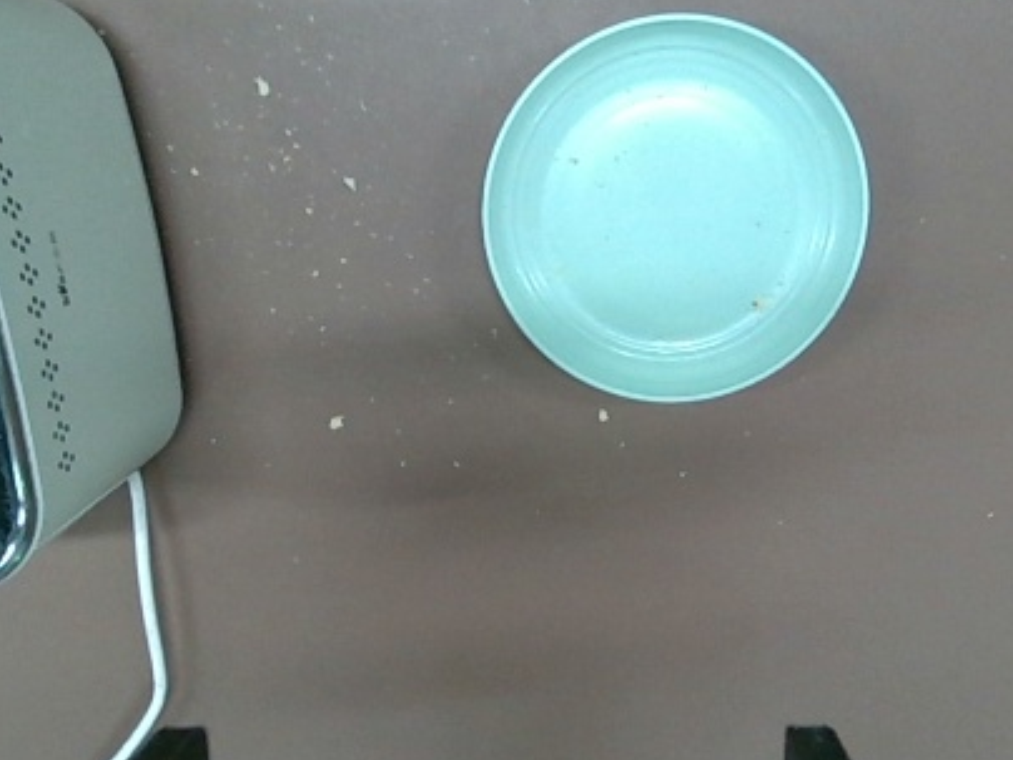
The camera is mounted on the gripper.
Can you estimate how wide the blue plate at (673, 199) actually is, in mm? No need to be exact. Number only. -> 197
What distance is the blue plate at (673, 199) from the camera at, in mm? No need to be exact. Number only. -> 516
